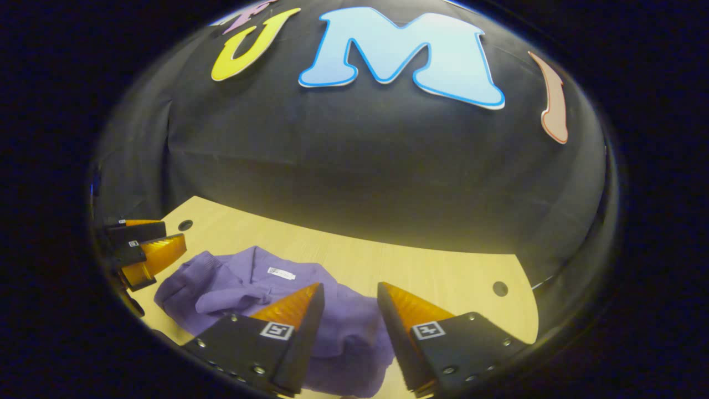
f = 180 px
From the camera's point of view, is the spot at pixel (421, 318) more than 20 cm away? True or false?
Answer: False
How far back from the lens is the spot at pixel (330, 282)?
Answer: Approx. 26.9 cm
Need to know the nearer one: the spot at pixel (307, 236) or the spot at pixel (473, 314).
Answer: The spot at pixel (473, 314)
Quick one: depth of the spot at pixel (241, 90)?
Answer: Approx. 27.0 cm
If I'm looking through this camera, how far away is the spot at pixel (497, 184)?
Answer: Approx. 26.2 cm
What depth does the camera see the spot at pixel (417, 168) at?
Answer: Approx. 28.6 cm
